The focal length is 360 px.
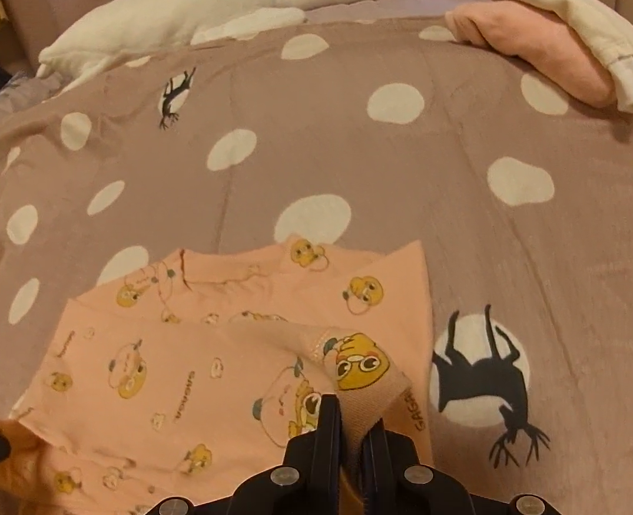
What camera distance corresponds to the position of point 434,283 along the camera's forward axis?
0.797 ft

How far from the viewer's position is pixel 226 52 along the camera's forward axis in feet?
1.639

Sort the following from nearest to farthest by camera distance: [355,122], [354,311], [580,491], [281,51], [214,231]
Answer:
1. [580,491]
2. [354,311]
3. [214,231]
4. [355,122]
5. [281,51]

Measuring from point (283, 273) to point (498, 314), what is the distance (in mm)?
156

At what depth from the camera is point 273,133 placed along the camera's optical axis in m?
0.422

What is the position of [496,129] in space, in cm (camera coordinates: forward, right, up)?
(34.6, 19.1, 14.7)

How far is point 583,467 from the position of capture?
136 mm

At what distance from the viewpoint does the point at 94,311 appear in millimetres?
307

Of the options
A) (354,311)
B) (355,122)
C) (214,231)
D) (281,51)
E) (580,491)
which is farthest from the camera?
(281,51)

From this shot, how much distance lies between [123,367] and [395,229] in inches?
9.72

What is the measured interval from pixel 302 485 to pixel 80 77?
0.790m

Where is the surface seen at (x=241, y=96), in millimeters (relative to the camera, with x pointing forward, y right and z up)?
(457, -105, 222)

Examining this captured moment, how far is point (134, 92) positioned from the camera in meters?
0.514

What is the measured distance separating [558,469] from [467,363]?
8.7 centimetres

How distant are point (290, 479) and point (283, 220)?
0.269 meters

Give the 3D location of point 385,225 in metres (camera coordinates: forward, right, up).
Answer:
(0.292, 0.056, 0.027)

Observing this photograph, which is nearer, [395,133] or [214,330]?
[214,330]

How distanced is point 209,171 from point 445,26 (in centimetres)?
41.9

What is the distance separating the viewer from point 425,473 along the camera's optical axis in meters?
0.069

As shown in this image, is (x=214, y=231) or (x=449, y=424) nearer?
(x=449, y=424)

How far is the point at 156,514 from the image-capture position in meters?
0.057

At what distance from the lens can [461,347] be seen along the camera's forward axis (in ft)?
0.675
